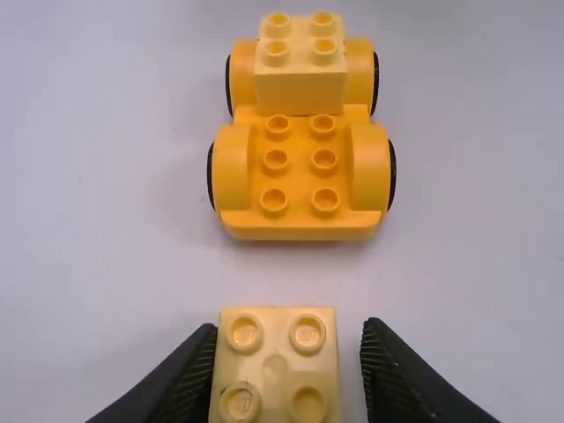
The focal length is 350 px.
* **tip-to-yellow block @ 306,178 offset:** 0cm to the right, 3cm up and 4cm forward
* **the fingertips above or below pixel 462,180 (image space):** below
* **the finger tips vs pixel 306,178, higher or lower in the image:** lower
